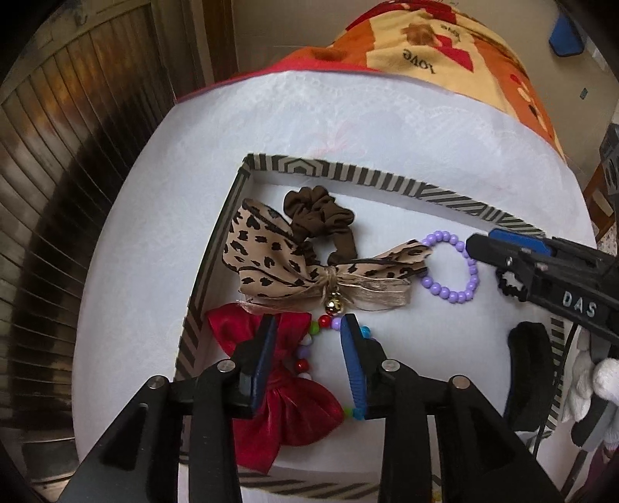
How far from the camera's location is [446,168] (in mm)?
209

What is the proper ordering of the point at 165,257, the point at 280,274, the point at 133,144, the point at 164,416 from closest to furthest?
the point at 164,416 < the point at 280,274 < the point at 165,257 < the point at 133,144

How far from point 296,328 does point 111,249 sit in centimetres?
18.7

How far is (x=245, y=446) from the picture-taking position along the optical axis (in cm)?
10.1

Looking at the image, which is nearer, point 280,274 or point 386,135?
point 280,274

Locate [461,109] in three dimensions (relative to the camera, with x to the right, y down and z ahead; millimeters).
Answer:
(194, -191, 211)

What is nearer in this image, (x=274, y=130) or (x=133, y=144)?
(x=274, y=130)

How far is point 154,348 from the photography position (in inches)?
5.55

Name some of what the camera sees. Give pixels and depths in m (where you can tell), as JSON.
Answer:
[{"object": "colorful bead bracelet", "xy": [315, 337]}, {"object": "striped tray", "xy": [350, 172], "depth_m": 0.180}]

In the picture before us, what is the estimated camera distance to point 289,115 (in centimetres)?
21.1

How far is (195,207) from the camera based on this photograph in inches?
7.44

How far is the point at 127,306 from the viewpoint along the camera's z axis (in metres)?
0.150

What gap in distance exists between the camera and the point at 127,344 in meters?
0.138

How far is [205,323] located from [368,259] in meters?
0.114

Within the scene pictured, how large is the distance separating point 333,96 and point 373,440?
312 mm

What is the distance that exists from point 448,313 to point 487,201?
0.493ft

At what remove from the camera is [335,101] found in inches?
8.28

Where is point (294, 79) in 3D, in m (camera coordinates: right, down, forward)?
(-0.017, -0.201, 0.209)
